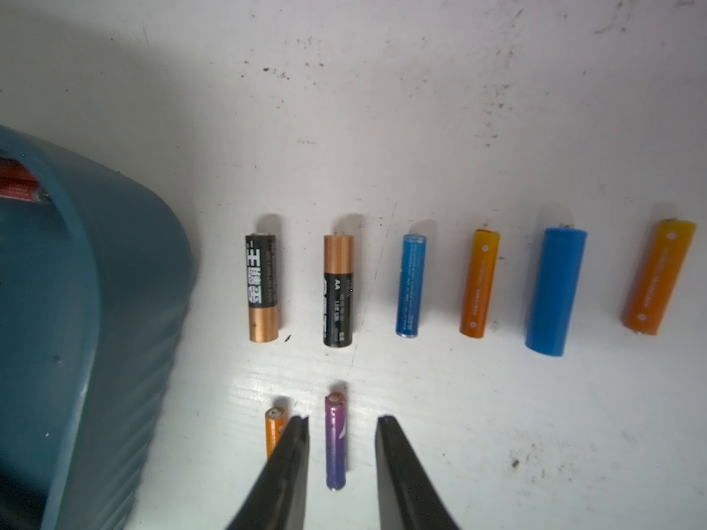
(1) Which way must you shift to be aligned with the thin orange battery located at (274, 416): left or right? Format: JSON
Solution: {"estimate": "left"}
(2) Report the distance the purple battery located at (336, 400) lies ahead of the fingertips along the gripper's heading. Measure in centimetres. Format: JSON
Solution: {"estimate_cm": 4.2}
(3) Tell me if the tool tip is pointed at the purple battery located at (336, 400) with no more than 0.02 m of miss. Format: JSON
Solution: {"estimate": false}
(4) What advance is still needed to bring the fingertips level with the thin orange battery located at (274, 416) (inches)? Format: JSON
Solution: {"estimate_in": 1.6}
